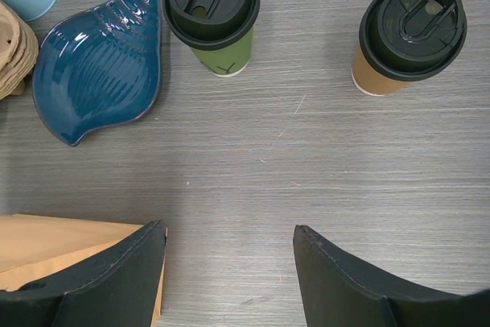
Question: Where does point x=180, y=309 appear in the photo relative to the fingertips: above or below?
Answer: Below.

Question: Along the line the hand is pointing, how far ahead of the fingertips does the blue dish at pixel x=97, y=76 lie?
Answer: 28.0 centimetres.

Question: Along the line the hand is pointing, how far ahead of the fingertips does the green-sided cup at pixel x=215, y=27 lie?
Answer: 20.0 centimetres.

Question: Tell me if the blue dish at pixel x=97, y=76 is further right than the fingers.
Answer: No.

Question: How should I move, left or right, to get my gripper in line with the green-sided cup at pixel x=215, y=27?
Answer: Left.

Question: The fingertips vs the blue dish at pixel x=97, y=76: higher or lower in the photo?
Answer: Lower.

